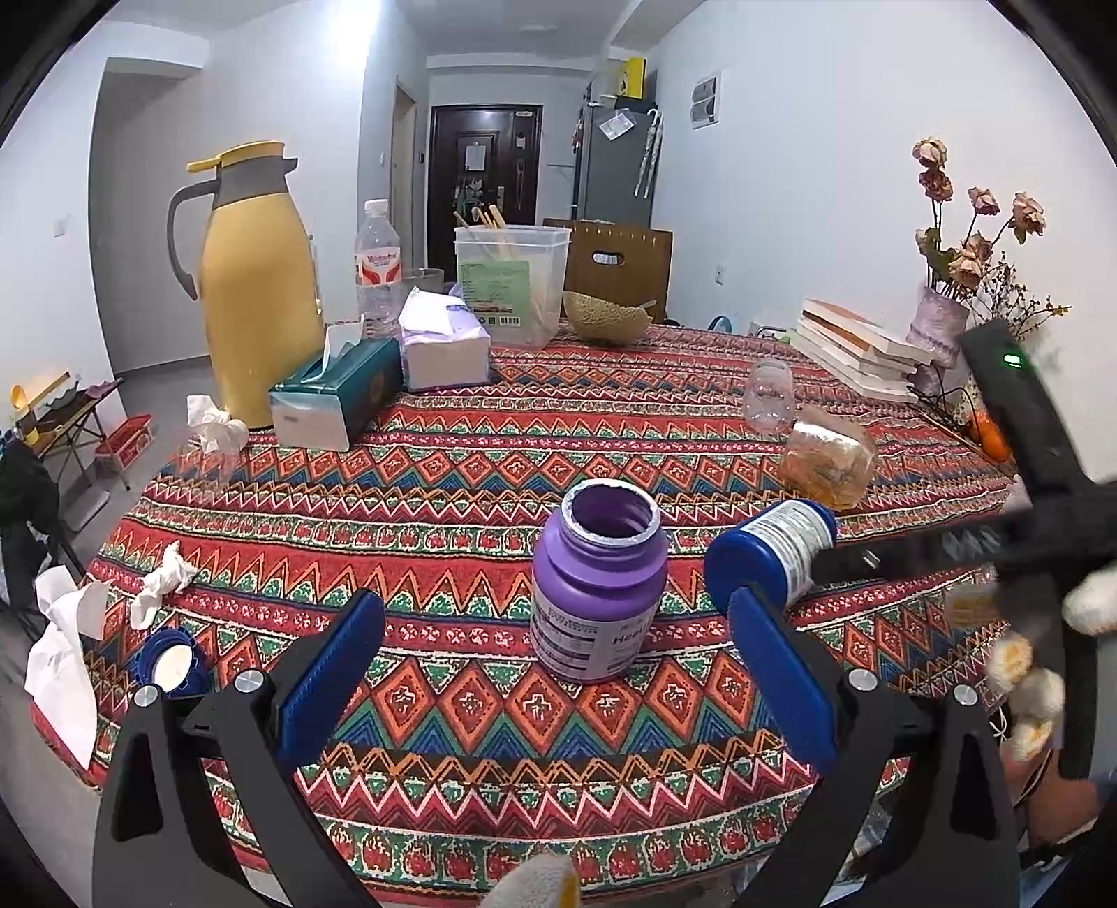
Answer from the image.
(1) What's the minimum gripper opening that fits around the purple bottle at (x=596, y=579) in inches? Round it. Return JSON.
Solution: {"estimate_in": 2}
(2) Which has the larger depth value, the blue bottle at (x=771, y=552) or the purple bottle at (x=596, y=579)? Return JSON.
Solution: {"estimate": "blue bottle"}
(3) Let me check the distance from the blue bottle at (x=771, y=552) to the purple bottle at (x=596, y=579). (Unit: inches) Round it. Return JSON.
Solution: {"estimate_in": 4}
